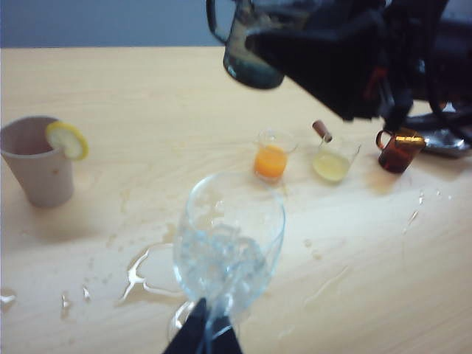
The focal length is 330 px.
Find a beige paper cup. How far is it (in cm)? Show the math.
Pixel: (41, 169)
Edge pixels: (23, 118), (52, 206)
Apparent span = √((52 - 23)² + (206 - 118)²) = 93 px
True span ≈ 11.0 cm
Distance = focal length × true span / apparent span = 330 × 11.0 / 93 = 39.0 cm
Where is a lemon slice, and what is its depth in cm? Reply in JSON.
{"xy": [63, 136], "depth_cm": 36.2}
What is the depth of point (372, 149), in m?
0.64
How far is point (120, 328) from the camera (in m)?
0.34
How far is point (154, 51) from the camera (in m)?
0.75
